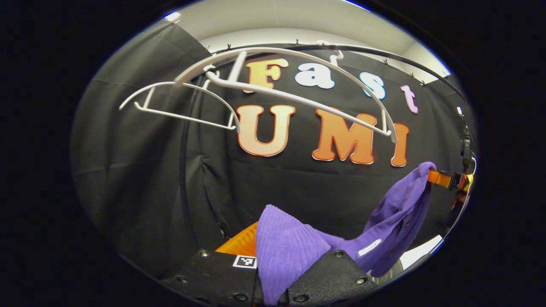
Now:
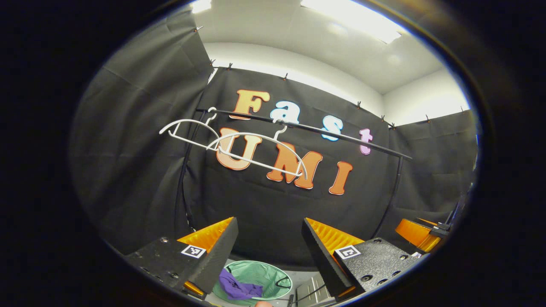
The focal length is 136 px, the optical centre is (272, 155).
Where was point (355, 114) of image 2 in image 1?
[387, 70]
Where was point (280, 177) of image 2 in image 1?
[332, 154]
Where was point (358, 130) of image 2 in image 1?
[399, 87]
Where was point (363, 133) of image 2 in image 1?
[405, 89]
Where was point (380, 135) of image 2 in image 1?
[419, 92]
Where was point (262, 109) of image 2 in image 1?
[284, 76]
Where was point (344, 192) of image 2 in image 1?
[407, 162]
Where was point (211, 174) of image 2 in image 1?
[239, 169]
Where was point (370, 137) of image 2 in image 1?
[412, 94]
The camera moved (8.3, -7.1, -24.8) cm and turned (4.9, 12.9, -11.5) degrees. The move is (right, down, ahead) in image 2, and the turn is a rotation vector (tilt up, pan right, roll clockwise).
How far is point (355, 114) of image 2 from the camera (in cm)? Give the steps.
In image 1: (387, 70)
Lens distortion: too large to triangulate
Depth by eye ≈ 99.8 cm
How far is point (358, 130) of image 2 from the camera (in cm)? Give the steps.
In image 1: (399, 87)
Lens distortion: too large to triangulate
Depth by eye ≈ 95.8 cm
